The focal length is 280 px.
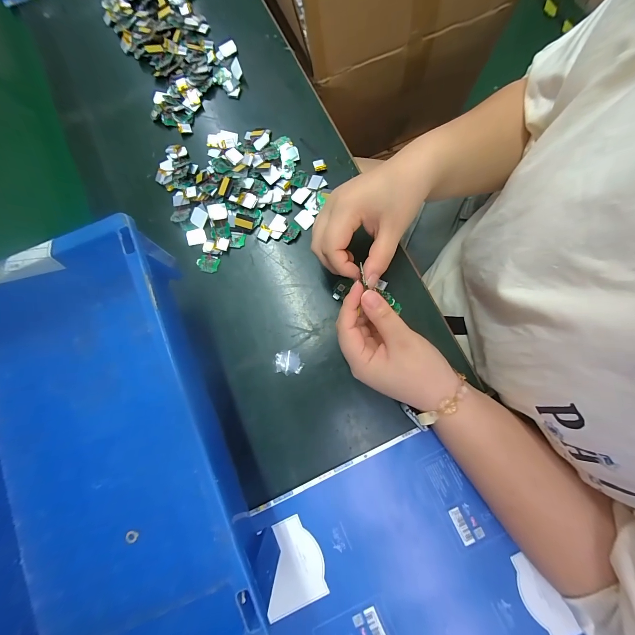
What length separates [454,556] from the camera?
0.902ft

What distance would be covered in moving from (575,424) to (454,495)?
0.148 meters

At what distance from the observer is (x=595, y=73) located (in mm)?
206

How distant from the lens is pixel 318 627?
0.861 feet

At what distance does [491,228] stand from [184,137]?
1.278ft

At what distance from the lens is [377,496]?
0.286 m

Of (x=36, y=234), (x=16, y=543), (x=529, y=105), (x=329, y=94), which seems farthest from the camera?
(x=36, y=234)

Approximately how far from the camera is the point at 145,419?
0.782ft

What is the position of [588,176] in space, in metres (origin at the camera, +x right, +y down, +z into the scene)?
(0.177, -0.092, 0.184)

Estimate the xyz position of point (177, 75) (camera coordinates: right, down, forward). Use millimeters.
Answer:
(-190, -327, 379)

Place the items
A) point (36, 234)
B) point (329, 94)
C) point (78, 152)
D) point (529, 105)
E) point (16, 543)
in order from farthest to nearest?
1. point (36, 234)
2. point (329, 94)
3. point (78, 152)
4. point (529, 105)
5. point (16, 543)

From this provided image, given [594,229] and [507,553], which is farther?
[507,553]

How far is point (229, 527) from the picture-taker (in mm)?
173

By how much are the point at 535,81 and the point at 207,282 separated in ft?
1.259

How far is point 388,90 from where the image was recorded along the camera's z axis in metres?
0.483

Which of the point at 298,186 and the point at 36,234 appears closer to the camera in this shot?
the point at 298,186

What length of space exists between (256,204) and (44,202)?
1.608 m

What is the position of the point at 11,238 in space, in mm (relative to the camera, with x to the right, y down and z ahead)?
(-1428, -369, 1308)

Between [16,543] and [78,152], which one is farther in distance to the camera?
[78,152]

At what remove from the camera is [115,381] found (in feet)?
0.814

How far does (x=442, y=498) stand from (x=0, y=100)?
180.0 cm

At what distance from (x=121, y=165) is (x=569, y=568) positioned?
2.035ft

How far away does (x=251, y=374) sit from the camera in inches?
12.37
